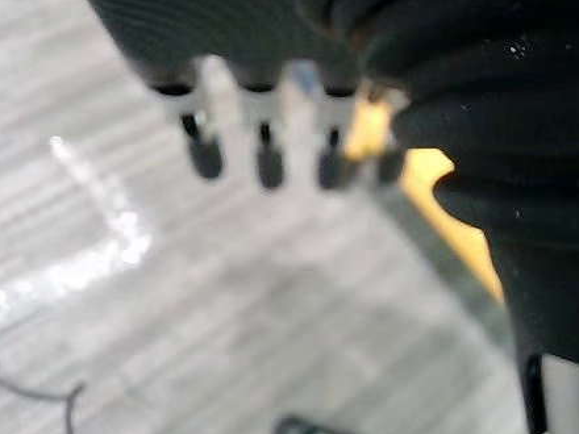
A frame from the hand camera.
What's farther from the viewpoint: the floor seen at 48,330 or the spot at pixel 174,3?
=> floor seen at 48,330
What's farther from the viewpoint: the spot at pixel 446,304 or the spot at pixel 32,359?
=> spot at pixel 446,304
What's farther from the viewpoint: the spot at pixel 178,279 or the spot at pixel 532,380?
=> spot at pixel 178,279
